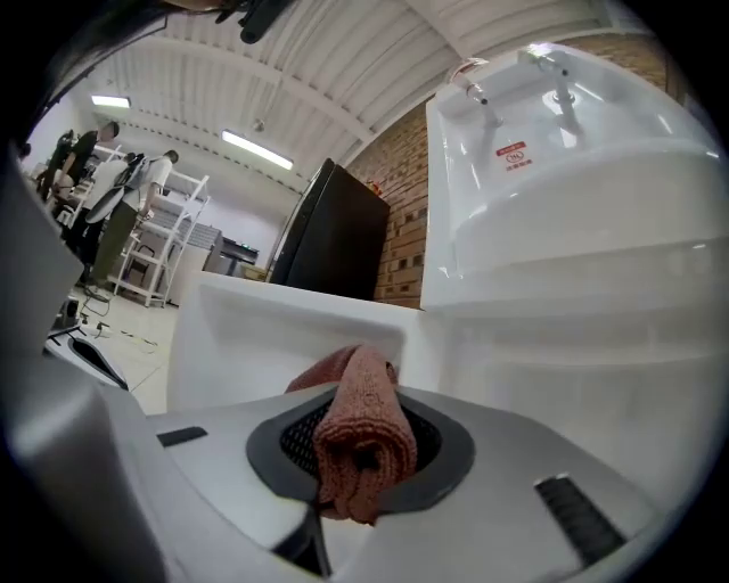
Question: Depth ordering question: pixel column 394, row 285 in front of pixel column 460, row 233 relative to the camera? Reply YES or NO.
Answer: NO

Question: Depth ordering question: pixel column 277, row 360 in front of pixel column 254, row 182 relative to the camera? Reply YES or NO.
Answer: YES

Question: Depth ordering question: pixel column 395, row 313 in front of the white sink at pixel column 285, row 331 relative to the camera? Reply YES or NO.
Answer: YES

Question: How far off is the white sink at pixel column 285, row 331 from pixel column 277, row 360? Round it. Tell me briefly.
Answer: 3 cm or so.

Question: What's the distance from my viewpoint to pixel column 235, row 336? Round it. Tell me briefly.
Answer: The depth is 17 cm.

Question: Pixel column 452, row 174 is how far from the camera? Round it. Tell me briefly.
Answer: 15 cm, roughly.

